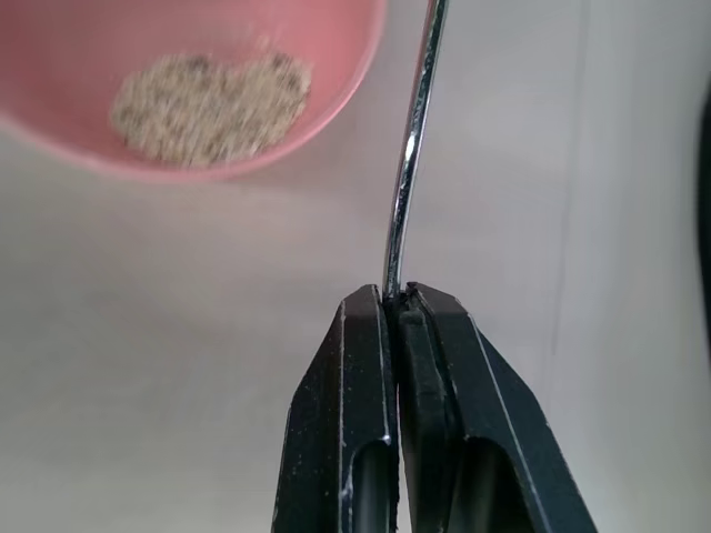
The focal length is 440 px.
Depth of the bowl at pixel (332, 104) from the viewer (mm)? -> about 144 millimetres
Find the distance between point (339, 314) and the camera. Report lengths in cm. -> about 7.7 centimetres
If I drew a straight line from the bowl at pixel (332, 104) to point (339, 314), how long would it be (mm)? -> about 91 millimetres
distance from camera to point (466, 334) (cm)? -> about 7.1 centimetres
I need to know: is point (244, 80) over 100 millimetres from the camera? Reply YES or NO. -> YES
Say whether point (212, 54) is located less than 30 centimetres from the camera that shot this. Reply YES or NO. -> YES
